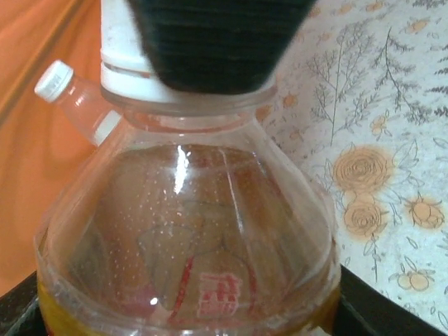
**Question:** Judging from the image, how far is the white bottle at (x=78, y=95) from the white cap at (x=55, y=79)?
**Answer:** 27 mm

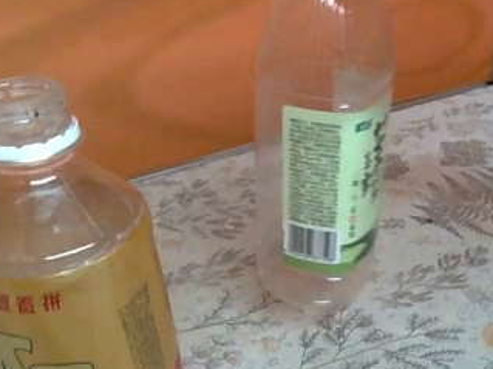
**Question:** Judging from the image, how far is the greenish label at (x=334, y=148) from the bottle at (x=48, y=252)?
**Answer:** 142 mm

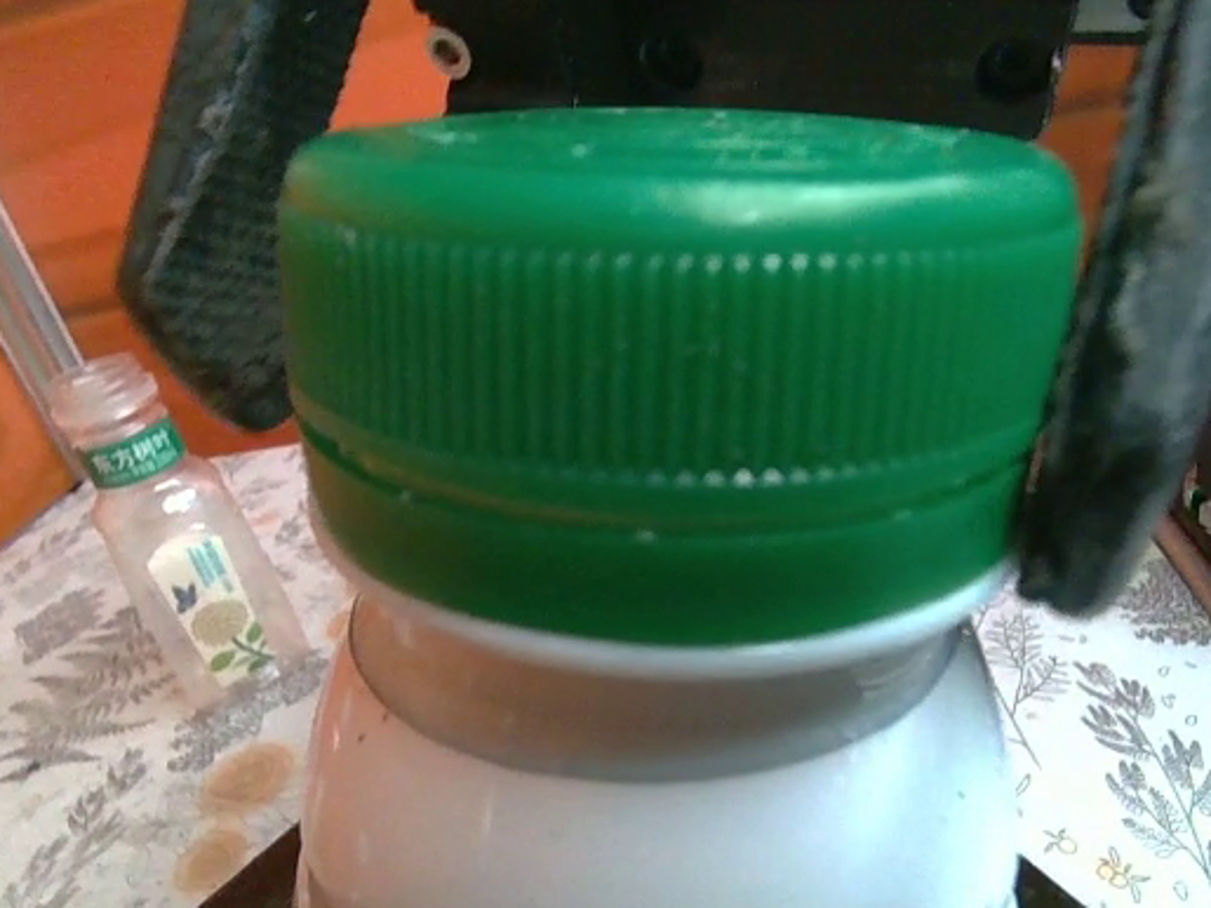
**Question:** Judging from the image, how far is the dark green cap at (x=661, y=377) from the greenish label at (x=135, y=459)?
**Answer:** 393 mm

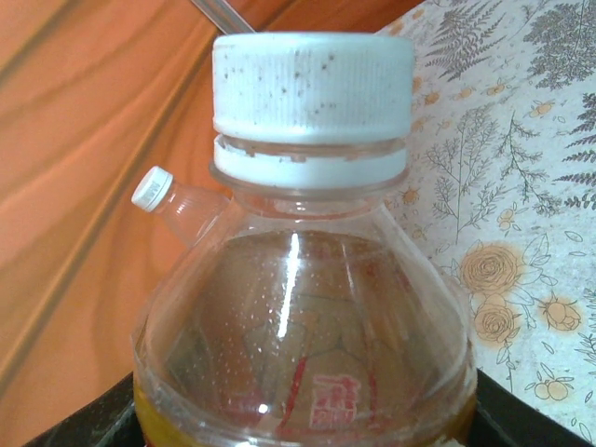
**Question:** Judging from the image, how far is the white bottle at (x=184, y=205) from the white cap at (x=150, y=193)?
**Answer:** 32 mm

